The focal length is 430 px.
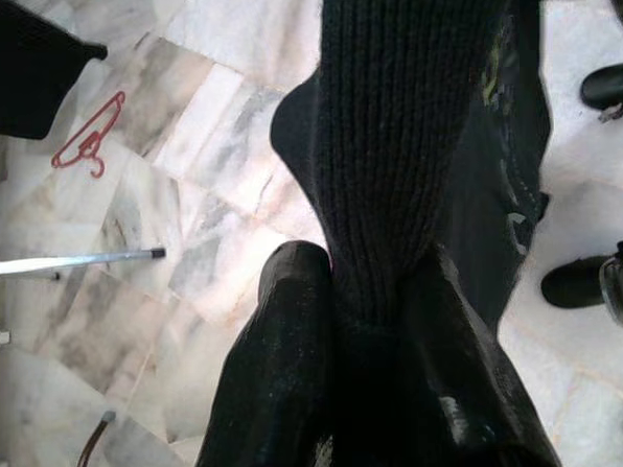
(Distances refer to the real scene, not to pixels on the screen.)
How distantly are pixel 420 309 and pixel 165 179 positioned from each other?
1.064 meters

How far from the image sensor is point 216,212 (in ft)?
3.149

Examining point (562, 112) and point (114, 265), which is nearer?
point (562, 112)

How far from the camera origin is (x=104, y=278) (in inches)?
44.24

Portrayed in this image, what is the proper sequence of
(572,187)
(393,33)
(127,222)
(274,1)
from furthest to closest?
(127,222), (274,1), (572,187), (393,33)

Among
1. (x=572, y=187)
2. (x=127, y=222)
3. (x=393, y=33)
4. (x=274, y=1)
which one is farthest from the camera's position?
(x=127, y=222)

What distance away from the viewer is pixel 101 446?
1.068 meters

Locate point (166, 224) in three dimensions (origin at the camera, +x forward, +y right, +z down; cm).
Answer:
(103.0, -35.3, -2.3)

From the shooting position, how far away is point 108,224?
113.4 cm

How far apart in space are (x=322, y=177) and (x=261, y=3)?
1038 mm

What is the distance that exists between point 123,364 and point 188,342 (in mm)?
225

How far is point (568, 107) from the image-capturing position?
66.5 centimetres

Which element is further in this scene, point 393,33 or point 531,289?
point 531,289

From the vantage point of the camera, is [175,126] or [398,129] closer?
[398,129]

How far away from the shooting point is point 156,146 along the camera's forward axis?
1071mm

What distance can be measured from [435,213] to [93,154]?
1311 mm

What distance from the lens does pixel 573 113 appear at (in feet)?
2.163

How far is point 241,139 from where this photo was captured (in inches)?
37.23

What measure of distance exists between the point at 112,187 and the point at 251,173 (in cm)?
45.9

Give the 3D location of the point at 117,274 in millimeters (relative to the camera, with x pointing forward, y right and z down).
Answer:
(1100, -504, 106)

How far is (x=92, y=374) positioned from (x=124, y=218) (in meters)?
0.419

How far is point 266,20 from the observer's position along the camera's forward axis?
3.103 feet

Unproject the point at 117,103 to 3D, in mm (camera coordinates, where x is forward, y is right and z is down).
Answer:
(1160, -533, -357)
